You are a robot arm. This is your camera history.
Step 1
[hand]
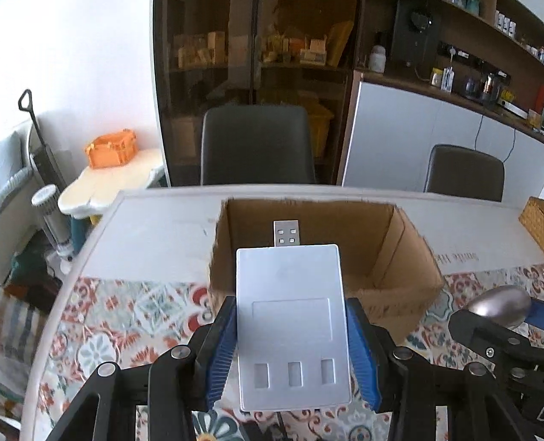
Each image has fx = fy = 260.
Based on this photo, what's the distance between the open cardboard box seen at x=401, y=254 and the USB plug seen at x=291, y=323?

Approximately 0.268 m.

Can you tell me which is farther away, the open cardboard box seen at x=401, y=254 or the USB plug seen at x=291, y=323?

The open cardboard box.

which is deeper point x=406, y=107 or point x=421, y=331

Point x=406, y=107.

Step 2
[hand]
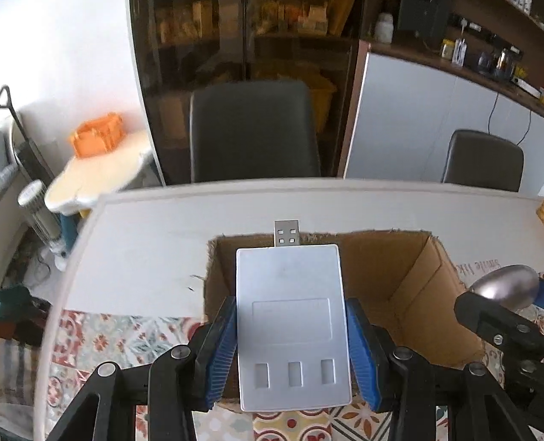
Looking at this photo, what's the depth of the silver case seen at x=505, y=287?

Approximately 0.090 m.

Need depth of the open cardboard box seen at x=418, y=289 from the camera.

Approximately 0.267 m.

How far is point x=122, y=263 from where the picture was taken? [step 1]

Approximately 0.431 m.

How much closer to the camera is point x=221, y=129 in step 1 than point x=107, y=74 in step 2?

0.202 m.

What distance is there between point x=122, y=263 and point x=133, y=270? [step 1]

Approximately 0.032 m.

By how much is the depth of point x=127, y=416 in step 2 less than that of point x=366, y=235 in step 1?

0.301 m.

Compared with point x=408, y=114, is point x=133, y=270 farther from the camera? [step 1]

No.

